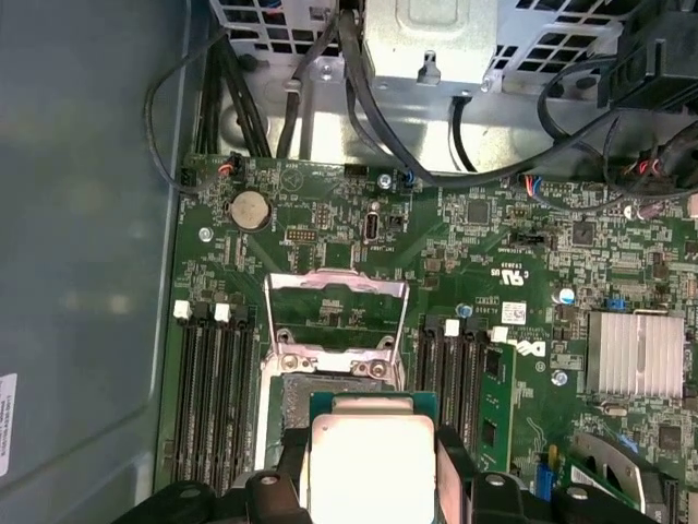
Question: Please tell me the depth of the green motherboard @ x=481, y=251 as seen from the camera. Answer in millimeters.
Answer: Around 234 mm

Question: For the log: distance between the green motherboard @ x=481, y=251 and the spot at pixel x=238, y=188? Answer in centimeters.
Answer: Around 13.6 cm

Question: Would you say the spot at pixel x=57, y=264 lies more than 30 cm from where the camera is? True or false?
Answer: False

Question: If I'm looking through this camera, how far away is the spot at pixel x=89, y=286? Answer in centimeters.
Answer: Around 16.2 cm

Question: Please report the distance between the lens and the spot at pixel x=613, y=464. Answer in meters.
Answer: Around 0.176 m

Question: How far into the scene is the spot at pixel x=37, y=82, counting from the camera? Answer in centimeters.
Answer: Around 12.7 cm

